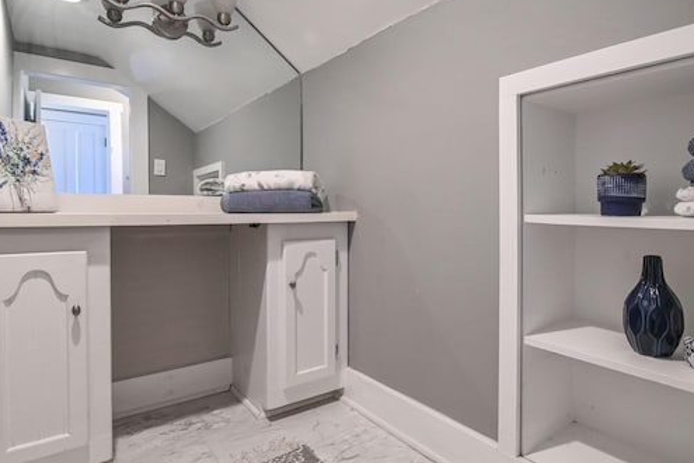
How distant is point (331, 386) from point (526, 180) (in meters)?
1.24

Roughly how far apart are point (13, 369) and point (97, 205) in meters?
0.66

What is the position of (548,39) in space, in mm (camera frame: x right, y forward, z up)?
(565, 1100, 535)

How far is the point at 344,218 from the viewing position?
72.3 inches

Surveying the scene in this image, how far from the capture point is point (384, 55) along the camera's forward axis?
5.48 ft

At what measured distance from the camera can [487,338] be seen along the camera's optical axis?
4.27 ft

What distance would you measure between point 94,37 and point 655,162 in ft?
6.60

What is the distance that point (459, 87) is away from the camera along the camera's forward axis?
1.35 meters

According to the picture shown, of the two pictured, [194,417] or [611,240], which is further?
[194,417]

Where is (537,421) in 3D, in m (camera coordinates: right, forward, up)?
(0.56, 1.19, -0.55)

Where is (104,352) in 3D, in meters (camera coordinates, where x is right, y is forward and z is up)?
(-0.74, 1.39, -0.37)

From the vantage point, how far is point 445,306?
1.45 m

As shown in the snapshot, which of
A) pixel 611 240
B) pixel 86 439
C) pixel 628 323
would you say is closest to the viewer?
pixel 628 323

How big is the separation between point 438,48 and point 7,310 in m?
1.52

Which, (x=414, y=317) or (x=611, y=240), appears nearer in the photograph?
(x=611, y=240)

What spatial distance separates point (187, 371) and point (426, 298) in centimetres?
120

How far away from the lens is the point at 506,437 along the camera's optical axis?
1186 mm

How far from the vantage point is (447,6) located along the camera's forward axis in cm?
138

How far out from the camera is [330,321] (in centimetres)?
185

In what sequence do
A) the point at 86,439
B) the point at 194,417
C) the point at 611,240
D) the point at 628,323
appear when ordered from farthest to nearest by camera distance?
the point at 194,417, the point at 86,439, the point at 611,240, the point at 628,323

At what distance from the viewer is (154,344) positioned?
1981 millimetres

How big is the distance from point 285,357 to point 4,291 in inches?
35.2

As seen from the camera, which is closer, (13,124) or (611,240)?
(611,240)
